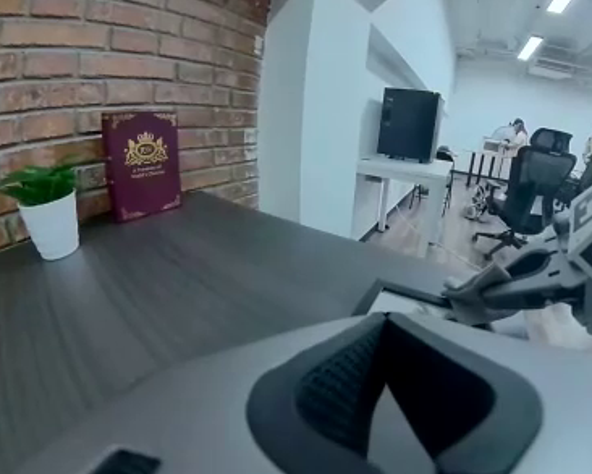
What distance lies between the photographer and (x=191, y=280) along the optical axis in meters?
0.361

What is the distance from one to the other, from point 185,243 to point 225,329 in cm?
22.7

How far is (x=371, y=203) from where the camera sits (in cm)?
193.0

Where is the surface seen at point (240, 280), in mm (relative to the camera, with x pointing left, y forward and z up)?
(79, 363, -61)

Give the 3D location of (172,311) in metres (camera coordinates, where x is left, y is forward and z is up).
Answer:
(0.152, 0.306, -0.091)

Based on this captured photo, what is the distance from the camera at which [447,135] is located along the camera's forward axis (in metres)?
3.976

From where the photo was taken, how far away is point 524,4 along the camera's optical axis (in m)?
1.384

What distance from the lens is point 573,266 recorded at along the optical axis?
13.1 centimetres

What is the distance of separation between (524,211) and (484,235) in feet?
2.061

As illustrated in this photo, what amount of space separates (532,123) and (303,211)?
505.2cm

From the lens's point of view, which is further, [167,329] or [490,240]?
[490,240]

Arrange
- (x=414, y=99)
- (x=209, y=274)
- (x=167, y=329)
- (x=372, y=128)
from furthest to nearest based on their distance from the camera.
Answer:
(x=372, y=128)
(x=414, y=99)
(x=209, y=274)
(x=167, y=329)

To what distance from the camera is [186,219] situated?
1.814ft

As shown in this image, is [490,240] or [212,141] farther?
[490,240]

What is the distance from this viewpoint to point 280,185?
857 millimetres

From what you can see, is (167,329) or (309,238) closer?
(167,329)

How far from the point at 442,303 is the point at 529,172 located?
5.827 ft

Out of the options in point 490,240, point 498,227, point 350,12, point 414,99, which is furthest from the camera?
point 498,227

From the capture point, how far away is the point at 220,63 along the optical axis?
2.072ft

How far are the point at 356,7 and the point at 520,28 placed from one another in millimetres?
4302

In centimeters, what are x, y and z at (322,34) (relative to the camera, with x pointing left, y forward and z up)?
(-4.2, 62.7, 63.7)

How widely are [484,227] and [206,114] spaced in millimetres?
2835

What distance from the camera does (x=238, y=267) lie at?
39.0cm
